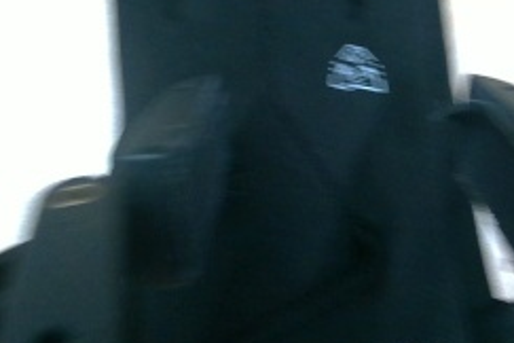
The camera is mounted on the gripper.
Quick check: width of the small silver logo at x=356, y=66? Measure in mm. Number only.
18
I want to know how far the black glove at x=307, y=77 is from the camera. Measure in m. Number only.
0.140
